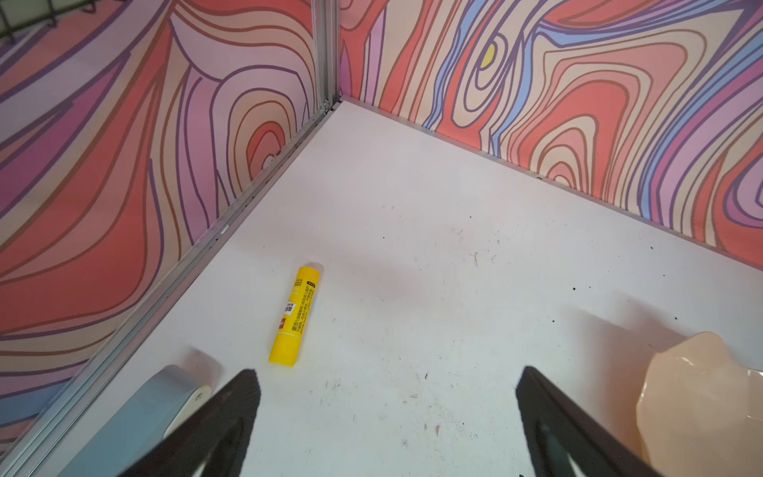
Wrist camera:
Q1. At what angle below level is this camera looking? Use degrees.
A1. 57

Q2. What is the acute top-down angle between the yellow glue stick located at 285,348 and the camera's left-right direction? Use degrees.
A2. 80

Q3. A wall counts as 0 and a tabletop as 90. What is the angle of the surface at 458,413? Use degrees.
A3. 90

